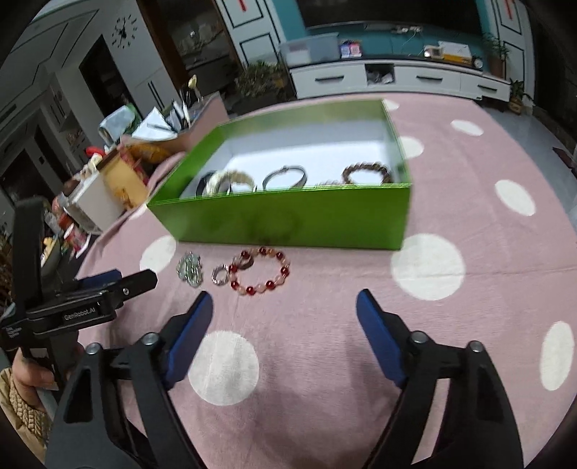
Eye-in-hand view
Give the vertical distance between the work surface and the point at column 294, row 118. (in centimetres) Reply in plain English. It's 5.3 cm up.
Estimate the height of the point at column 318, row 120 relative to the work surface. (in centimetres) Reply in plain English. It's 4.4 cm up.
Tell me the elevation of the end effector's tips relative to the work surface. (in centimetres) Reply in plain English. The drop is 5.3 cm.
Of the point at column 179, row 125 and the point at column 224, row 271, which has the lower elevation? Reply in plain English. The point at column 224, row 271 is lower.
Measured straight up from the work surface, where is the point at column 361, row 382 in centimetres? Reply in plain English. It's 0.0 cm up.
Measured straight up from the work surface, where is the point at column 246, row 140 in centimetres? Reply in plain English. It's 2.8 cm up.
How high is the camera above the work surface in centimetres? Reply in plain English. It's 17.1 cm up.
